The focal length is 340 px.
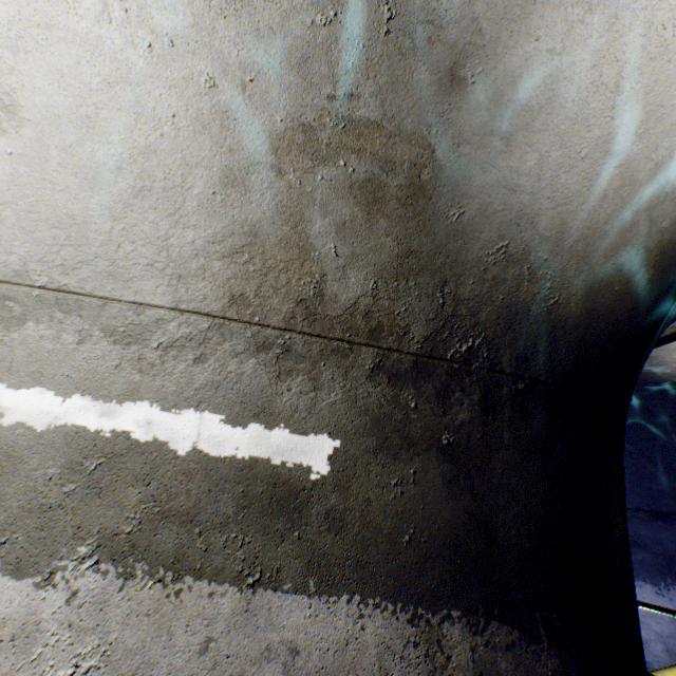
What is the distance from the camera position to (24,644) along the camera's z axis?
1.01m

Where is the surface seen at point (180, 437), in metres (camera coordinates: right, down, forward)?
(-0.59, 0.37, 1.26)

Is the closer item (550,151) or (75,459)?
(75,459)

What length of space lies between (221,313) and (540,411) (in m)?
1.44

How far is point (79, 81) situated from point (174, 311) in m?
1.02

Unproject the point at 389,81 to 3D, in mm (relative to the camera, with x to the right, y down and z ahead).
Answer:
(208, -1039, 1371)

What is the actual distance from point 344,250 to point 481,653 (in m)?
1.55

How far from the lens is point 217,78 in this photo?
1.37 meters

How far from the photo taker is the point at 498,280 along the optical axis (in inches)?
59.4

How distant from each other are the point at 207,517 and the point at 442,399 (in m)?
0.99

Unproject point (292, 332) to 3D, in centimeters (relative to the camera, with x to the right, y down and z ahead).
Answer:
(-19, -2, 142)

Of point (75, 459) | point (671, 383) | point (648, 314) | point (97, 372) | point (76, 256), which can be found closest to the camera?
point (75, 459)

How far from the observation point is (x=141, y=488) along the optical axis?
1.19 m

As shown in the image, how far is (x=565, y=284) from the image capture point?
5.10 feet

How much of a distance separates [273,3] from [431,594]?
7.38 feet

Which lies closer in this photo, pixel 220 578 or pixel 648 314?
pixel 220 578

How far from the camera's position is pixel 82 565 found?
110cm

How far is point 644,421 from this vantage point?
5.25 metres

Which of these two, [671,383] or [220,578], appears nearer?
[220,578]

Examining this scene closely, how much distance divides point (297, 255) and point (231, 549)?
1.14 metres

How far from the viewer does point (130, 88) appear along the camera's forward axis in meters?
1.39

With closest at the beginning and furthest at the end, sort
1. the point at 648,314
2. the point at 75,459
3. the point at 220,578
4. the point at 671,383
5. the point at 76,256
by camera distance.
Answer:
1. the point at 220,578
2. the point at 75,459
3. the point at 76,256
4. the point at 648,314
5. the point at 671,383

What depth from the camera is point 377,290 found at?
147 centimetres
